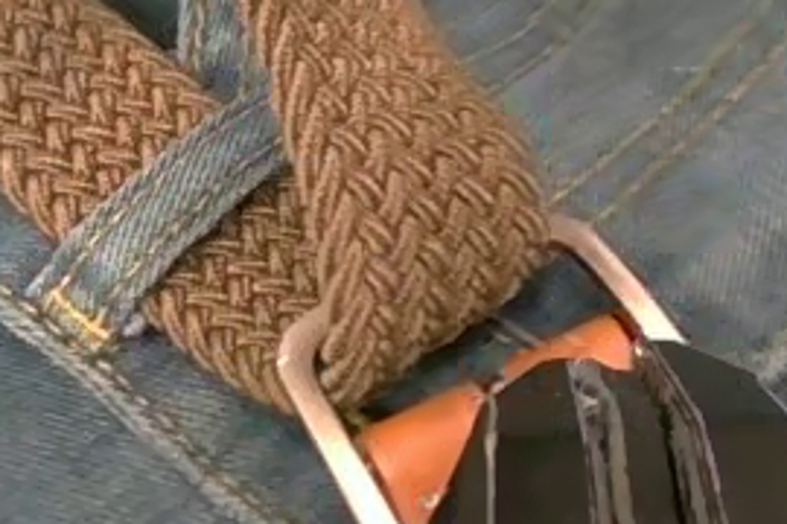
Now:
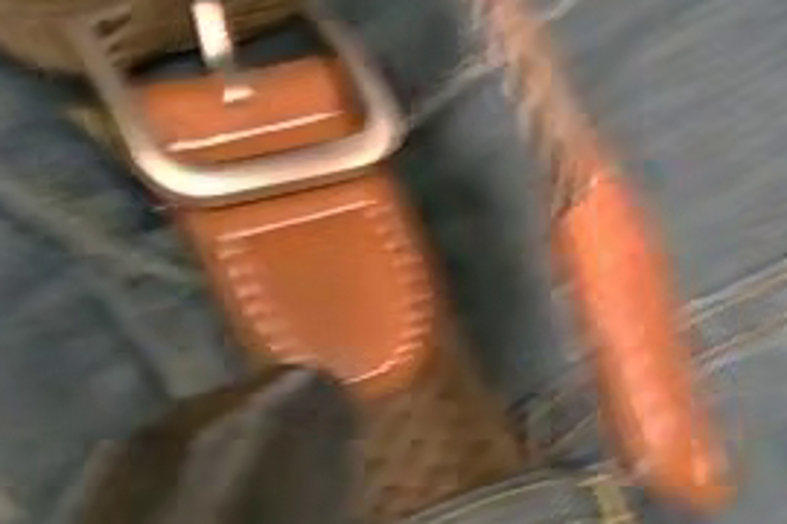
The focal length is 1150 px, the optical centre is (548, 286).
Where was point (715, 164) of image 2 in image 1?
out of view
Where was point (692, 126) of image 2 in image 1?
out of view
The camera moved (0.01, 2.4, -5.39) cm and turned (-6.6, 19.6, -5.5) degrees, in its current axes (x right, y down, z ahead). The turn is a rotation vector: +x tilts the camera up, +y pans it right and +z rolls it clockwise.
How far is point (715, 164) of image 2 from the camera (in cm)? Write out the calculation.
Same point in image 1: out of view, so can't triangulate
Depth by eye ≈ 20.9 cm
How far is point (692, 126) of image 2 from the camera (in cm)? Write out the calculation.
Same point in image 1: out of view, so can't triangulate
Depth by eye ≈ 21.1 cm
